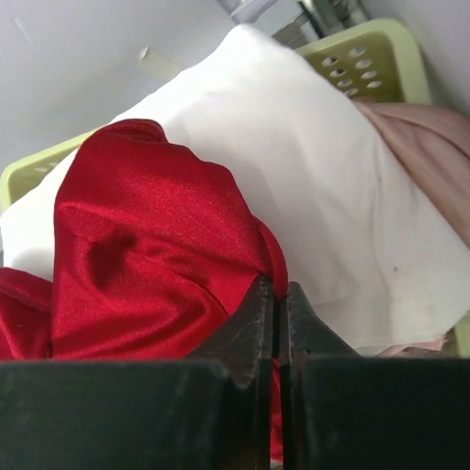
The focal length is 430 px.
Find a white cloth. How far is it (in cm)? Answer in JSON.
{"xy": [393, 278], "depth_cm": 16.7}
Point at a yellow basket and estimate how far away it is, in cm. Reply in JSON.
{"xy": [375, 44], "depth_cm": 21.1}
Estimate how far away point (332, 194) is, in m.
0.17
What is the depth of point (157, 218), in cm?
14.9
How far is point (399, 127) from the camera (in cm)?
17.1
